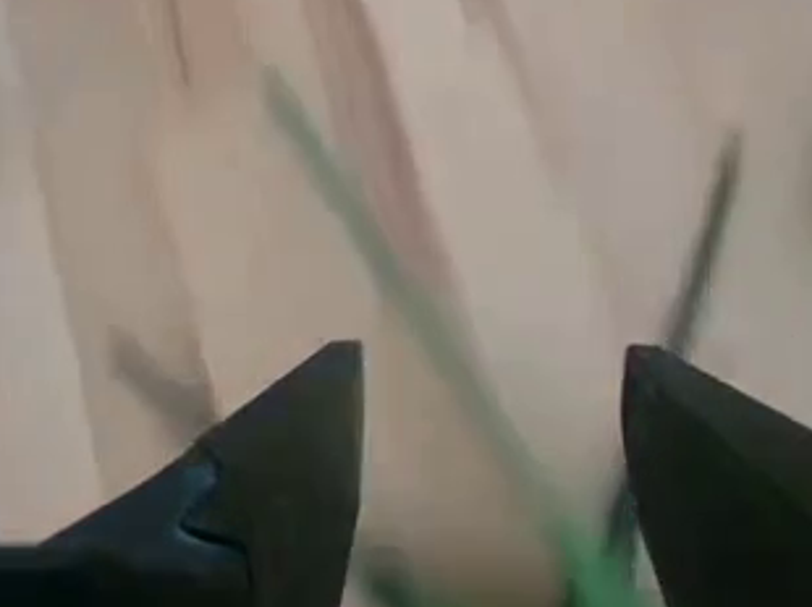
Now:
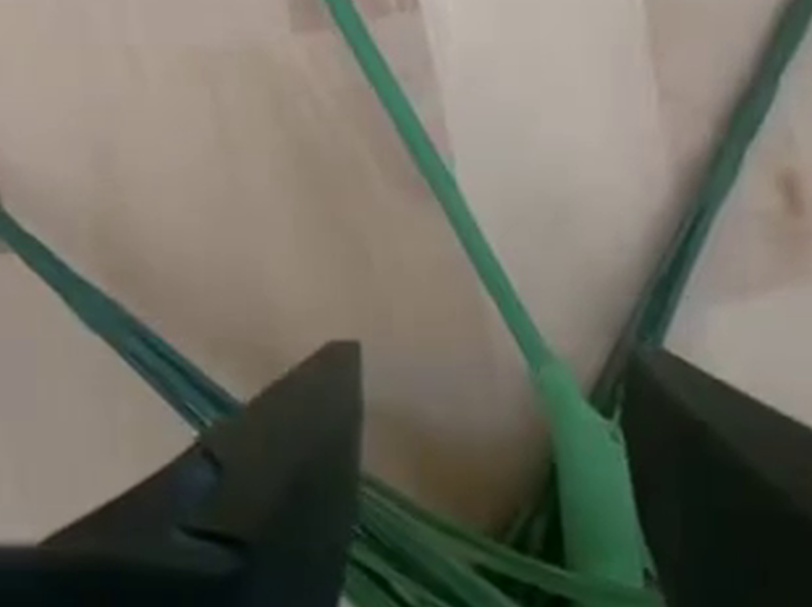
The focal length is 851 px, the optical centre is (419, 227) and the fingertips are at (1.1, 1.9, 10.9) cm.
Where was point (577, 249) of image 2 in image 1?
[574, 434]
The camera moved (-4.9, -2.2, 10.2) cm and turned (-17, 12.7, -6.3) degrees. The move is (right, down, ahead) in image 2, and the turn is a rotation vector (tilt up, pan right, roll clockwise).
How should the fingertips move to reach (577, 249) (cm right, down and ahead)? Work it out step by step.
Same point in image 1: (574, 434)
Lens distortion: small
With the camera's turn undone = (574, 434) rotated by (17, -12.7, 6.3) degrees = (372, 181)
Shift in x = 372 − 577 = -205 px
Pixels from centre = 372 − 419 = -47 px
Depth = (focal length × move right − pixels from centre × move ahead) / shift = (851 × (-4.9) − (-47) × 10.2) / (-205) = (-4169.9 − (-479.4)) / (-205) = -3690.5 / (-205) = 18.0 cm
Right of the camera = (x − centre x) × depth / focal length = (577 − 419) × 18.0 / 851 = 3.3 cm
Down from the camera = (y − centre y) × depth / focal length = (249 − 227) × 18.0 / 851 = 0.5 cm
From the fingertips = (right, down, depth) − fingertips = (3.3, 0.5, 18.0) − (1.1, 1.9, 10.9) = (2.2, -1.4, 7.1) cm
Between the fingers? no
